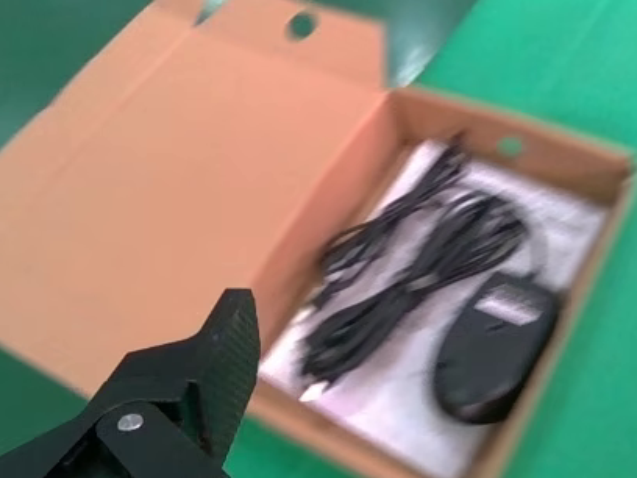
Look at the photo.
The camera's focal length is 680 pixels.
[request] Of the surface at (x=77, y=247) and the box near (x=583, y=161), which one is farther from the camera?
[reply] the surface at (x=77, y=247)
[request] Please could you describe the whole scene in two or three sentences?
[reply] A brown cardboard box lies open on a green surface, with its lid folded back to the left. Inside, a black computer mouse and bundles of black cable rest on a whitish, slightly pinkish lining. Part of a black gripper reaches in from the lower left, and the picture is somewhat blurry.
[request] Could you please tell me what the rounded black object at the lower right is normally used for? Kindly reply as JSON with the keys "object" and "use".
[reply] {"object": "computer mouse", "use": "moving the pointer and clicking on a computer"}
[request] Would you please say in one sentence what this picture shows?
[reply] An open cardboard box on a green surface holds a black computer mouse and bundled black cables, with a black gripper finger in the lower left corner.
